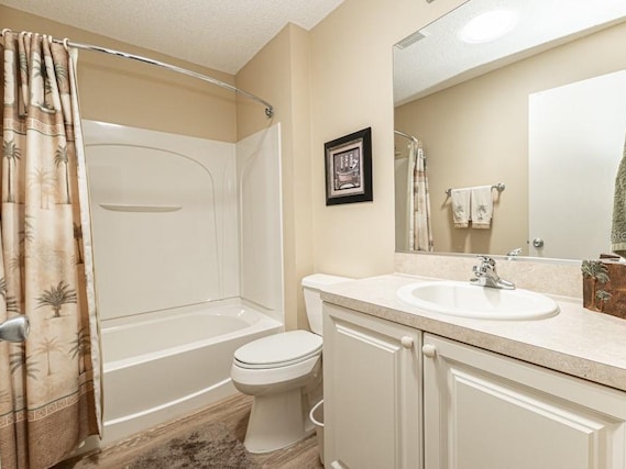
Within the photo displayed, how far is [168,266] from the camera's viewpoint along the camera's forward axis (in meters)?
2.49

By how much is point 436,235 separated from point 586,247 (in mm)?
548

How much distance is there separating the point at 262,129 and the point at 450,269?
1760 mm

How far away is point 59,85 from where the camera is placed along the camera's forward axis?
1481 millimetres

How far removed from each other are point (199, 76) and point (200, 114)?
698 millimetres

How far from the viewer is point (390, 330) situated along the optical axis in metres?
0.94

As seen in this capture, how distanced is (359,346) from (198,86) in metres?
2.54

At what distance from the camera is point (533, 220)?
109 centimetres

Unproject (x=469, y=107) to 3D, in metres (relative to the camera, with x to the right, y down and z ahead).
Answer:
(0.67, -0.55, 1.26)

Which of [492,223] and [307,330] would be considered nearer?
[492,223]

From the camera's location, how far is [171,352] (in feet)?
5.83

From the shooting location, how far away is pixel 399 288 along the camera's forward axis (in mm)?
1186

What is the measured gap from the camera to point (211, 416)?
5.84 feet

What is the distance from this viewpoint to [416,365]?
0.87 m

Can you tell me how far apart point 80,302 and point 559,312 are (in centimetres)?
195

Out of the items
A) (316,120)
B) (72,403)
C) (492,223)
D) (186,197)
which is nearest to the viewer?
(492,223)

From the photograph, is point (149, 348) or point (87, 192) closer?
point (87, 192)

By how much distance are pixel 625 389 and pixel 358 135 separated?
151cm

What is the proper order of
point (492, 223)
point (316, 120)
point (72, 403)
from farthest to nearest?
point (316, 120) > point (72, 403) > point (492, 223)

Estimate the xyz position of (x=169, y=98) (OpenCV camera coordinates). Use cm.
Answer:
(-116, -111, 249)

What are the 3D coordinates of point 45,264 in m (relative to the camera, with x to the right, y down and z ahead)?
(-1.19, 0.13, 1.38)

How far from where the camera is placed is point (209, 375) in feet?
6.21

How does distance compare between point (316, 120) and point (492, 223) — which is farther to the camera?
point (316, 120)
